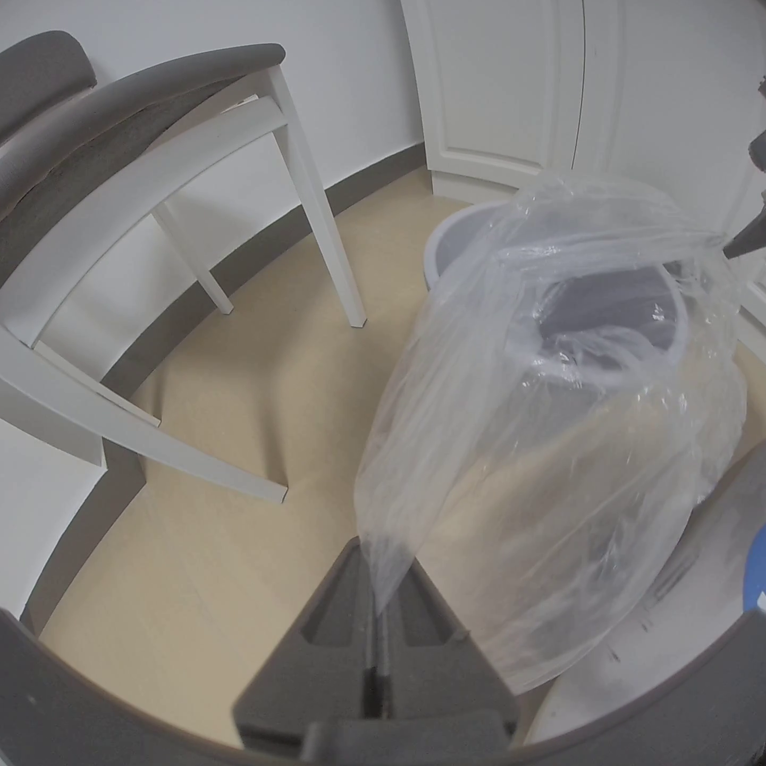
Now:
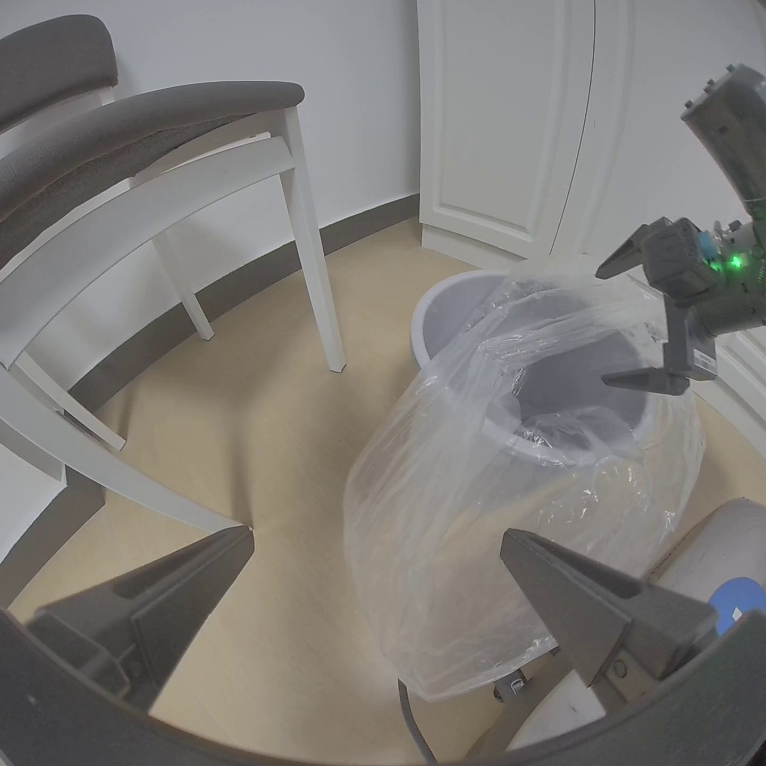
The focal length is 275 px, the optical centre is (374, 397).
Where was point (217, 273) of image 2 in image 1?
[228, 247]
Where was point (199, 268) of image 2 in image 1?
[210, 245]
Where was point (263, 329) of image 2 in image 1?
[281, 295]
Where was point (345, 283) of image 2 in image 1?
[358, 240]
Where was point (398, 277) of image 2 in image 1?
[412, 227]
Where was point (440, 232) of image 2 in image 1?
[450, 177]
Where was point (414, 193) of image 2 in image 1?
[419, 142]
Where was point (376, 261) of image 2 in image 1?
[388, 215]
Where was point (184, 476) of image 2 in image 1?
[219, 445]
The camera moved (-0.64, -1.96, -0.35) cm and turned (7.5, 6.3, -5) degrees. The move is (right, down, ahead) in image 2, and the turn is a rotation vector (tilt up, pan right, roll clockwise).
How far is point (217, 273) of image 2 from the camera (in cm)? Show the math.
Match in image 1: (228, 247)
Lens distortion: too large to triangulate
Estimated depth ≈ 60.6 cm
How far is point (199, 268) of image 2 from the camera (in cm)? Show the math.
Match in image 1: (210, 245)
Lens distortion: too large to triangulate
Estimated depth ≈ 56.3 cm
